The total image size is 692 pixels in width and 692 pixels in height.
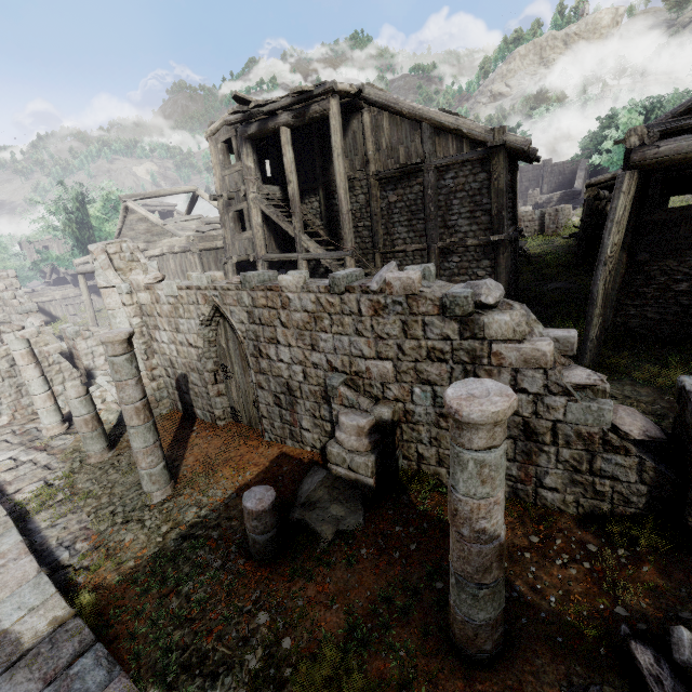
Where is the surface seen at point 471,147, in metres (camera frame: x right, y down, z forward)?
(4.37, -6.89, 12.02)

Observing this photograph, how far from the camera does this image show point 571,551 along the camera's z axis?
486 cm

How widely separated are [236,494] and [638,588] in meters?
6.66

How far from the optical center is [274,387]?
27.6 feet

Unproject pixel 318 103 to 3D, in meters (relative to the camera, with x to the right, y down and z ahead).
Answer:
(-0.96, -8.46, 12.05)

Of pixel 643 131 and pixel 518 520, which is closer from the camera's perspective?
pixel 518 520

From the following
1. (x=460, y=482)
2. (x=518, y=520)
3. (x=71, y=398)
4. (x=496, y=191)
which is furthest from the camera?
(x=496, y=191)

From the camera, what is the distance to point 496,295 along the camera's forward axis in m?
5.04

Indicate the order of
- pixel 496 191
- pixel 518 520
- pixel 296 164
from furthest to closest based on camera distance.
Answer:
pixel 296 164 → pixel 496 191 → pixel 518 520

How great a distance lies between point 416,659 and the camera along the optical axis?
4047mm

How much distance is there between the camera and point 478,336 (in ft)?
17.5

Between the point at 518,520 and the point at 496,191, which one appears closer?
the point at 518,520

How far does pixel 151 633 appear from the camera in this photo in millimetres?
5012

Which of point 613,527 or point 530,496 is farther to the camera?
point 530,496

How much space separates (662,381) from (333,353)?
771 cm

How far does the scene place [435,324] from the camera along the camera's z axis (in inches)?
223

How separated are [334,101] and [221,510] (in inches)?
506

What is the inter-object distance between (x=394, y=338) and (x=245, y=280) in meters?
3.84

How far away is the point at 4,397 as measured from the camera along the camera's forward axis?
41.9 feet

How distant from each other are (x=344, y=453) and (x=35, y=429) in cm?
1234

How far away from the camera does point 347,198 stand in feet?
41.7

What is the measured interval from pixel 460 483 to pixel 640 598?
3.02 metres

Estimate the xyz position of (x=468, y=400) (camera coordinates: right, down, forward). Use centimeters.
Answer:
(106, 47, 298)
